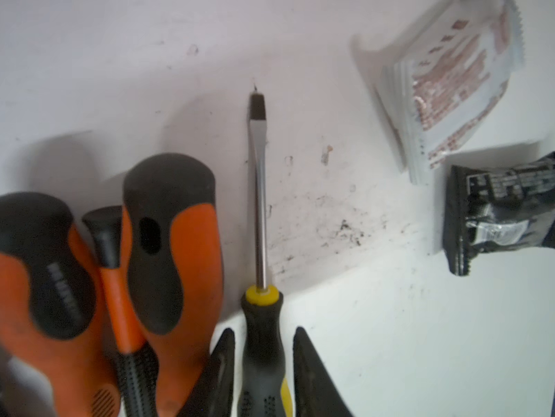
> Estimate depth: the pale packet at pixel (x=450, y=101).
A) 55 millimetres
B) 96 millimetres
B) 96 millimetres
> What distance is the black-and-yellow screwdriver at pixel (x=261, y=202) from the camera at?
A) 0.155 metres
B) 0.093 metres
B) 0.093 metres
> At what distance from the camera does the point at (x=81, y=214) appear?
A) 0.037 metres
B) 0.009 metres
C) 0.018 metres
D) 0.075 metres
D) 0.075 metres
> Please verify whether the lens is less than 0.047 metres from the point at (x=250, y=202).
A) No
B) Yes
A) No
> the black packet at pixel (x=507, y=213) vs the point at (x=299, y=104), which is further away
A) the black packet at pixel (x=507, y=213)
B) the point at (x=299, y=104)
A) the black packet at pixel (x=507, y=213)
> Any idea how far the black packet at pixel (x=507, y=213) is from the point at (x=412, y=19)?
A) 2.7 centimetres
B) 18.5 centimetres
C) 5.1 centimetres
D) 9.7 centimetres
D) 9.7 centimetres
